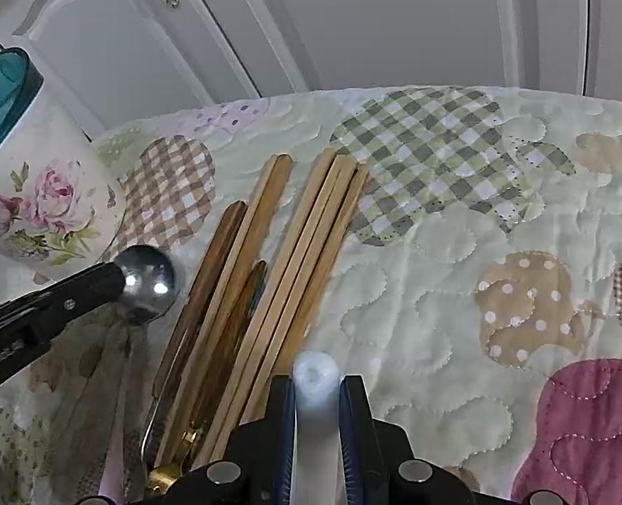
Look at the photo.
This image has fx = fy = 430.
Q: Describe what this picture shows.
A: A black gripper holds a white rod-like object above a pale patchwork quilt, near a bundle of wooden sticks, a rounded metal utensil and a flowered container.
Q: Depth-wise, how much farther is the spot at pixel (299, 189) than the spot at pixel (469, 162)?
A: 3.2cm.
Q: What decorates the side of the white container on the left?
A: It is decorated with pink roses and green leaves.
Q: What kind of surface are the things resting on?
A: They are resting on a pale quilted cloth with patchwork shapes.
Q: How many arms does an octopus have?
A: An octopus has eight arms.
